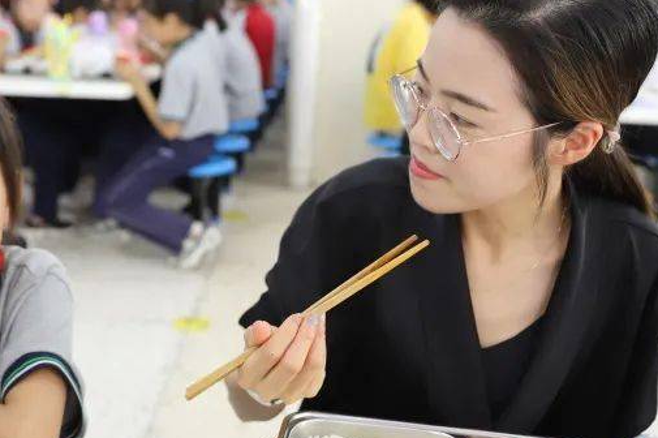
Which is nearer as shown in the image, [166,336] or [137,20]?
[166,336]

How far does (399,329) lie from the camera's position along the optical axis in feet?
4.86

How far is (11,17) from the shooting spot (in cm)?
692

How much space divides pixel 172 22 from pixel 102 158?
100cm

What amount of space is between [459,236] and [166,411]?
1.80 m

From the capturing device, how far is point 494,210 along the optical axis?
150 cm

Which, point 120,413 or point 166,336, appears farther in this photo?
point 166,336

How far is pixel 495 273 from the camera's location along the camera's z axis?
4.94 feet

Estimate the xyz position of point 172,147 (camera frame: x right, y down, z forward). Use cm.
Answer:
(-81, -37, 459)

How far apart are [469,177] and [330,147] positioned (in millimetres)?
4976

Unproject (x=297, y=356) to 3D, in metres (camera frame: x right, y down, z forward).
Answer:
(-0.04, 0.17, 1.08)

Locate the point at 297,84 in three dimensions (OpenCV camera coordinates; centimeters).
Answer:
(-22, -90, 608)

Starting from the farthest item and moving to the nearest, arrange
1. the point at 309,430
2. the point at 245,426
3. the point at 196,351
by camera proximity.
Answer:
the point at 196,351 → the point at 245,426 → the point at 309,430

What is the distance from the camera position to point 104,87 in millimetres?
4543

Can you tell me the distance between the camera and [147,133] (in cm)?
520

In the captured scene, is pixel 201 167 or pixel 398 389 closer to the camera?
pixel 398 389

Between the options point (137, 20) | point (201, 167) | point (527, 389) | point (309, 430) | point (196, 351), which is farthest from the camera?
point (137, 20)

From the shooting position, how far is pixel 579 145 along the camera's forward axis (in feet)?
4.43

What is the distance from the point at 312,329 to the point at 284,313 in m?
0.42

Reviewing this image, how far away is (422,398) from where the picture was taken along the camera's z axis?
4.97ft

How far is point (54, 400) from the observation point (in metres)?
1.31

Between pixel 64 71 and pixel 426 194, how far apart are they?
392 cm

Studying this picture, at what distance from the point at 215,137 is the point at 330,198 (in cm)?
347
